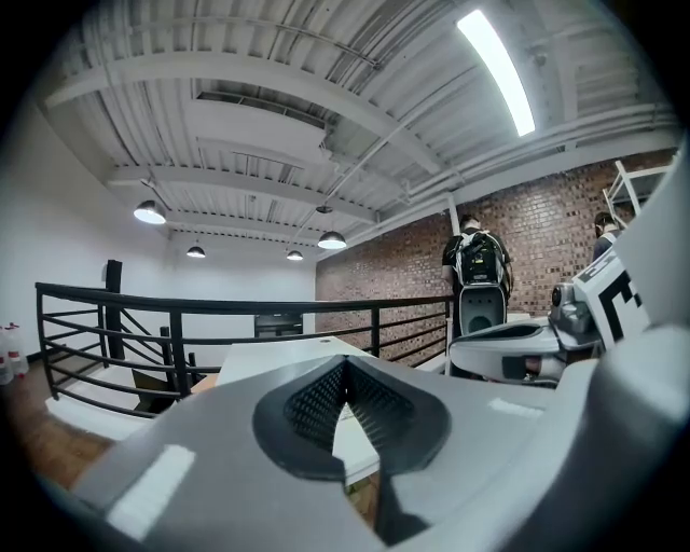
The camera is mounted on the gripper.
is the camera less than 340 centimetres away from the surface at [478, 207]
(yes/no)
Yes.
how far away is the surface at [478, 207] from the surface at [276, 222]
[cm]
Going straight from the surface at [276, 222] to the surface at [478, 207] covers 468.6 centimetres.
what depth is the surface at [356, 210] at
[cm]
From the viewpoint of this photo, the surface at [356, 210] is 342.8 centimetres away.
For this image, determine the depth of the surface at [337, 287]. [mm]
The distance between the lens and the surface at [337, 287] is 5238 millimetres.
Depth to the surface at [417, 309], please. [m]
The surface at [417, 309] has a depth from the camera of 2.760 metres.
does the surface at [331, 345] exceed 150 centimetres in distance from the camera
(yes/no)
No.
